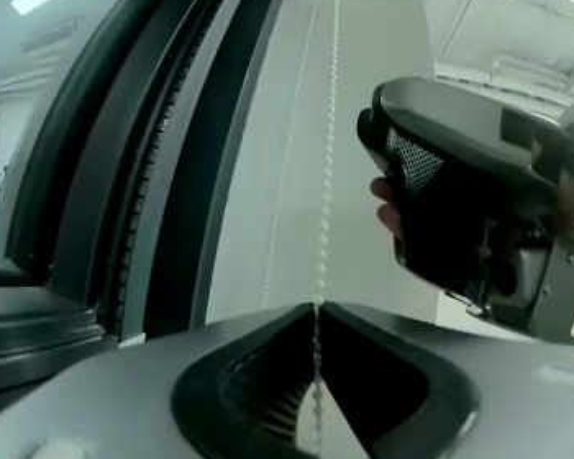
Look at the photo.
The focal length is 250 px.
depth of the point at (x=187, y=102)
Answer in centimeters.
Looks like 19.5 cm.
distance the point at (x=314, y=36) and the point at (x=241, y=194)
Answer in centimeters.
Roughly 23.7 cm in a straight line.
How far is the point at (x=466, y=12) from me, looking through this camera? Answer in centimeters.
Depth: 99.8 cm.
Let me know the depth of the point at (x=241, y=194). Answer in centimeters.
About 25.3 cm.
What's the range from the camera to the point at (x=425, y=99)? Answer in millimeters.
Maybe 94 mm.
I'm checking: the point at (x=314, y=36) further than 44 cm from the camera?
nope
